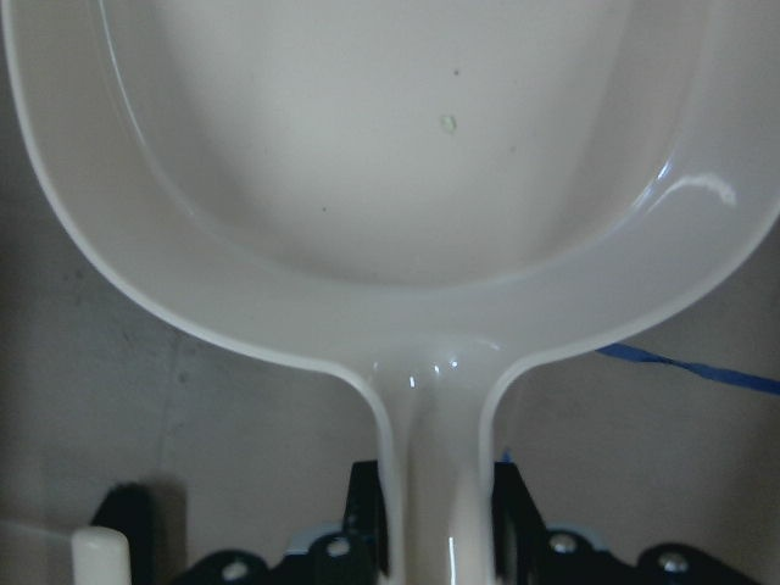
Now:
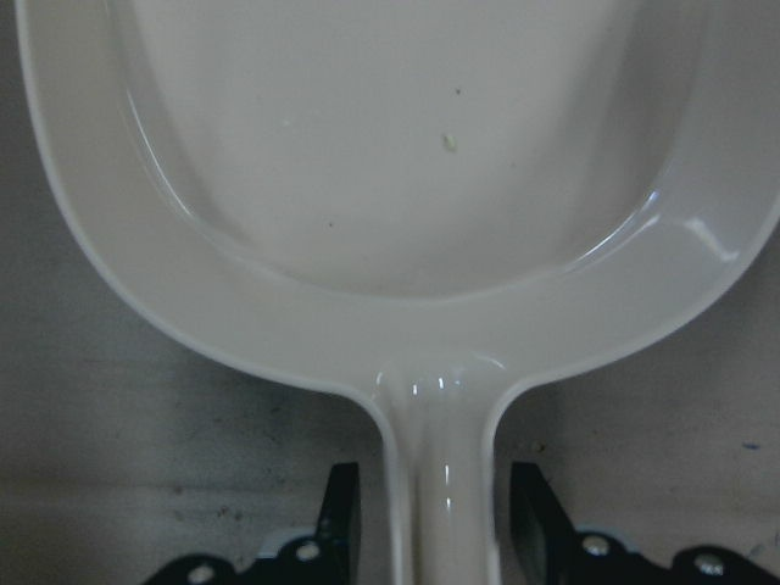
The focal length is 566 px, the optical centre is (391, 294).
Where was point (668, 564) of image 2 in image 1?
on the gripper
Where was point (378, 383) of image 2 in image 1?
moved
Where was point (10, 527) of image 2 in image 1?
out of view
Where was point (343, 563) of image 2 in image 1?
on the gripper
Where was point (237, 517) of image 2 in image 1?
on the gripper
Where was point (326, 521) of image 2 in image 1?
on the gripper
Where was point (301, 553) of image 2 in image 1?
on the gripper
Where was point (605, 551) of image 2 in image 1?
on the gripper
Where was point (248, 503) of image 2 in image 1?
on the gripper
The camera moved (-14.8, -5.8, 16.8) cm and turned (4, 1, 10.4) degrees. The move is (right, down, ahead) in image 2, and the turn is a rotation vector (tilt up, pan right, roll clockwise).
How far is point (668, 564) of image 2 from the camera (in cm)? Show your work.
Same point in image 1: it moves with the camera, so can't triangulate
Estimated depth ≈ 11.4 cm
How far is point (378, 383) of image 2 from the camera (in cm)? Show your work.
Same point in image 1: it moved, so can't triangulate
Estimated depth ≈ 17.3 cm
